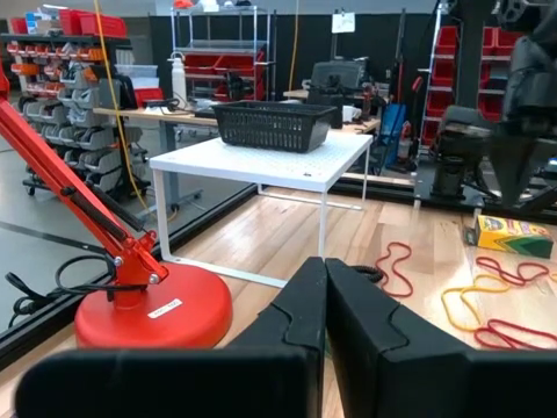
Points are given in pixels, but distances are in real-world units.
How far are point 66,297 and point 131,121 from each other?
296.4cm

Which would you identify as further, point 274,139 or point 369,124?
point 369,124

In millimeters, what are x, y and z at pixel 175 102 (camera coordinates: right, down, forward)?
(-698, -725, 2594)

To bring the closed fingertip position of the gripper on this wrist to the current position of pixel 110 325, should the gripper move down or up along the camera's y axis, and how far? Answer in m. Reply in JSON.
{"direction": "down", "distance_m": 0.082}

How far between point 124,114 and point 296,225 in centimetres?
207.9

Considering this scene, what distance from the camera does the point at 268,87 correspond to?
4442 millimetres

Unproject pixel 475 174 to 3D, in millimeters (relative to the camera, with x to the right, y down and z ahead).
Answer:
(382, -66, 714)

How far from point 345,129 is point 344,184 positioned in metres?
1.282

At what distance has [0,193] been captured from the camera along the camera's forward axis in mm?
3089

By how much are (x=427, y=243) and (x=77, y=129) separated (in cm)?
277.0

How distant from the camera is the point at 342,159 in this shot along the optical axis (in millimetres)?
471

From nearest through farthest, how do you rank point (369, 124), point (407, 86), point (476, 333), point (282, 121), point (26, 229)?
1. point (476, 333)
2. point (282, 121)
3. point (369, 124)
4. point (26, 229)
5. point (407, 86)

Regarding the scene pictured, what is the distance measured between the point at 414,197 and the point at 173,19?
4.704 m

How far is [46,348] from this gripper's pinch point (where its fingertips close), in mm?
334

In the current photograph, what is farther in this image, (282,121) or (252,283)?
(282,121)

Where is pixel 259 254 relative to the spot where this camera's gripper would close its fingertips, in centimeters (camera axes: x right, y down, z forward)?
(-4.0, 4.3, 41.2)

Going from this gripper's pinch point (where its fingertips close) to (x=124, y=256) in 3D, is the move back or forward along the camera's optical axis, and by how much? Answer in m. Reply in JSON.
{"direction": "forward", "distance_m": 0.228}

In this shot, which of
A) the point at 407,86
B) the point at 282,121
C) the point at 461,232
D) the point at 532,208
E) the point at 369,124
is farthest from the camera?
the point at 407,86

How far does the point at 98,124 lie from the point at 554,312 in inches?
112.35

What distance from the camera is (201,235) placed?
1.901 ft

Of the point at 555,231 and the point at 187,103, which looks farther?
the point at 187,103

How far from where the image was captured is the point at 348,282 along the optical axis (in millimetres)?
86

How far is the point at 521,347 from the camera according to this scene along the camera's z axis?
34.8 cm

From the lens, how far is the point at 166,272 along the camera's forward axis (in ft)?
1.128

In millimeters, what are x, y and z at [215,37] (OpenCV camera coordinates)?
(-751, -2048, 4526)

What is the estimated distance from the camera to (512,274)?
1.572 ft

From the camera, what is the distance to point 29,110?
2856mm
